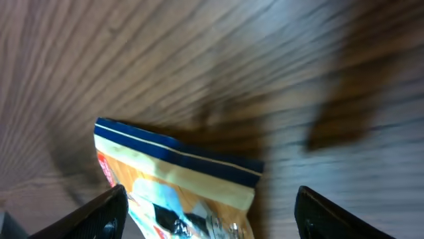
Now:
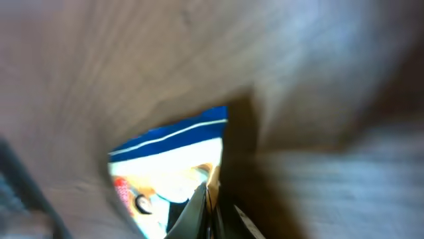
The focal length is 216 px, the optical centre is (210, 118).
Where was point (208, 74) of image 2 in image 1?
[131, 69]
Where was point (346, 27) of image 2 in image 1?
[205, 37]
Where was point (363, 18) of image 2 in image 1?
[212, 33]
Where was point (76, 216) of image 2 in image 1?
[35, 214]
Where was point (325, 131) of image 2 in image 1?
[208, 106]
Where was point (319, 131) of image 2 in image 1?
[205, 107]
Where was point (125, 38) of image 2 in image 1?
[64, 41]
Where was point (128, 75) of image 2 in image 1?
[70, 71]
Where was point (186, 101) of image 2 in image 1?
[119, 91]
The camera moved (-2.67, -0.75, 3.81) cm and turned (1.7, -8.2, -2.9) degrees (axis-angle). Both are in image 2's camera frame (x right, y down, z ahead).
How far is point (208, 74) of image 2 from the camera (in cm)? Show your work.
Same point in image 1: (131, 69)
Lens distortion: small
Corrected for the turn = (131, 69) rotated by (-1.7, 8.2, 2.9) degrees = (167, 75)
Disparity in x = 167 - 208 = -41 px
Pixels from centre = 167 - 210 = -43 px
Depth = (focal length * move right - pixels from centre * move ahead) / disparity = (216 * (-2.67) - (-43) * 3.81) / (-41) = (-576.72 - (-163.83)) / (-41) = -412.89 / (-41) = 10.1 cm
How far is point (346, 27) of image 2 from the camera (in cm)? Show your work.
Same point in image 1: (205, 37)
Lens distortion: small
Corrected for the turn = (205, 37) rotated by (-1.7, 8.2, 2.9) degrees = (240, 44)
Disparity in x = 240 - 346 = -106 px
Pixels from centre = 240 - 210 = 30 px
Depth = (focal length * move right - pixels from centre * move ahead) / disparity = (216 * (-2.67) - 30 * 3.81) / (-106) = (-576.72 - 114.3) / (-106) = -691.02 / (-106) = 6.5 cm
